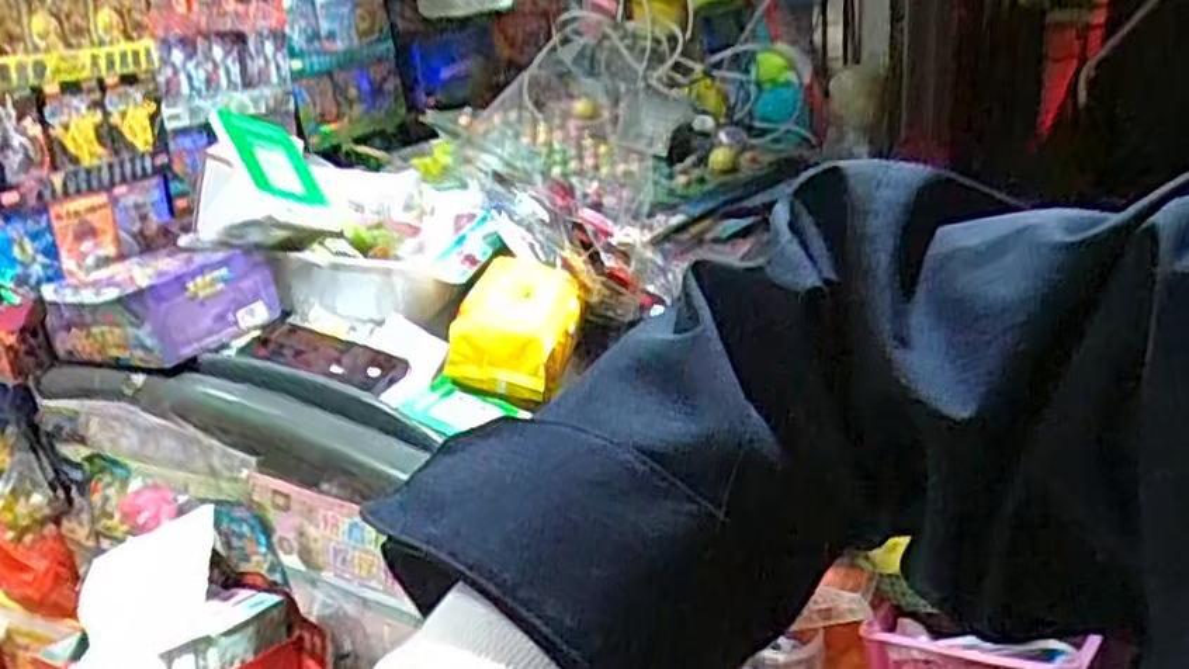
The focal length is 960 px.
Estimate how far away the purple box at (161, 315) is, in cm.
104.5
